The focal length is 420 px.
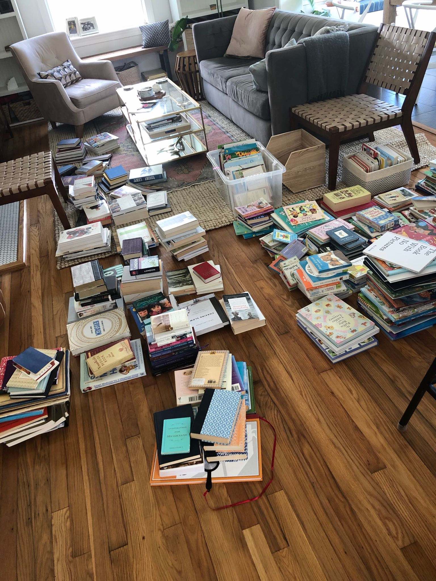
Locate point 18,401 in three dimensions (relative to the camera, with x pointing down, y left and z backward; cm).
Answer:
(45, 81, -172)

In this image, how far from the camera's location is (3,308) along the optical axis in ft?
8.20

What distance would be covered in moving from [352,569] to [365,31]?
3332 millimetres

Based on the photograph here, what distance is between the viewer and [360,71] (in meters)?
3.23

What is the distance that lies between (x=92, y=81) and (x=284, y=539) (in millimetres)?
5000

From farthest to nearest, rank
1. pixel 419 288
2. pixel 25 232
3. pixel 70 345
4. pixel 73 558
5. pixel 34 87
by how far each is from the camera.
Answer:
pixel 34 87 > pixel 25 232 > pixel 70 345 > pixel 419 288 > pixel 73 558

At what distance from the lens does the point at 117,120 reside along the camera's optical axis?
4953 millimetres

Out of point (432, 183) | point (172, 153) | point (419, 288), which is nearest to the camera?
point (419, 288)

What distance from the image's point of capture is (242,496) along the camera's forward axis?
1493 millimetres

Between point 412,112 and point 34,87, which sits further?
point 34,87

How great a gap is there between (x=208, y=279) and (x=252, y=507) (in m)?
1.20

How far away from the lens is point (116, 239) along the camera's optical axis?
9.63 ft

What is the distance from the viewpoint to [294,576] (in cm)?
128

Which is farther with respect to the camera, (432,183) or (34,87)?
(34,87)

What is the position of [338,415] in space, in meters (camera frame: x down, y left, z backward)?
(0.50, -0.48, -1.68)

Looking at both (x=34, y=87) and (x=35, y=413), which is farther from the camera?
(x=34, y=87)

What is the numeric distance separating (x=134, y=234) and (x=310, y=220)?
1.12 metres

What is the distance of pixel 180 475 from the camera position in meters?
1.55

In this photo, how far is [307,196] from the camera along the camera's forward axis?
2998 mm

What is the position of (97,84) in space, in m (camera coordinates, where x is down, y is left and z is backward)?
(-2.32, 1.36, -4.73)

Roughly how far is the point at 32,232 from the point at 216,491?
2.51 metres

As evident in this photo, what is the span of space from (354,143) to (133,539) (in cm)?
332

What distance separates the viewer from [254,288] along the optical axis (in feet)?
7.76
